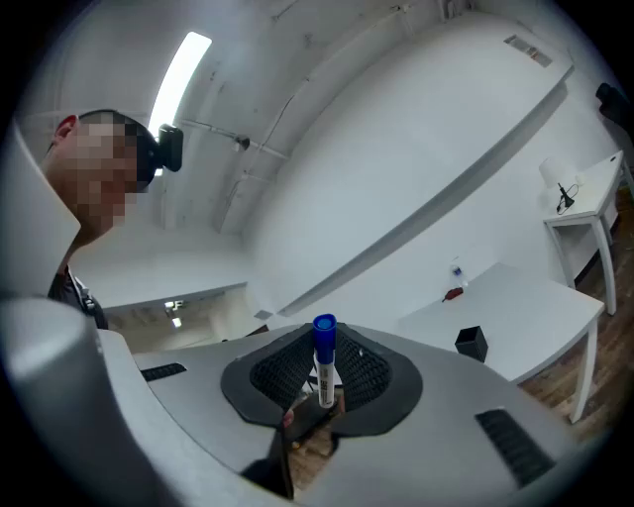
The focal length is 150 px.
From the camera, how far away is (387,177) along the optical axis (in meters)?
0.911

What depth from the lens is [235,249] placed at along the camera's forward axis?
188.8 cm

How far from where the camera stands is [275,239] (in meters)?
1.606

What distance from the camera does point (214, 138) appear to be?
102.9 cm

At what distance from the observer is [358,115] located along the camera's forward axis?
3.171 ft

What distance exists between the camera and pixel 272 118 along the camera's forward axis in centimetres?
105.6

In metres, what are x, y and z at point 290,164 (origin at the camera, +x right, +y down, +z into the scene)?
(-0.296, -0.897, 1.418)

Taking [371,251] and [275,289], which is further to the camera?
[275,289]

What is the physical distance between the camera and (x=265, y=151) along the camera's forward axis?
1.250 meters

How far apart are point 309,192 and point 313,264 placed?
655mm

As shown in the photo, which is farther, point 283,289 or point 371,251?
point 283,289

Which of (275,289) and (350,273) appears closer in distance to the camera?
(350,273)

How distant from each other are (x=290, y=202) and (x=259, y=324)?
1.844m

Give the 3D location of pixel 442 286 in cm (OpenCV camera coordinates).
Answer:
(86.4, 25.2, 86.2)

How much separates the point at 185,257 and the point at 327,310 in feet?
5.465

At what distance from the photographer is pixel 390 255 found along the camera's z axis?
1063 millimetres

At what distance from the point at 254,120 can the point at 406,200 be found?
1.397 metres
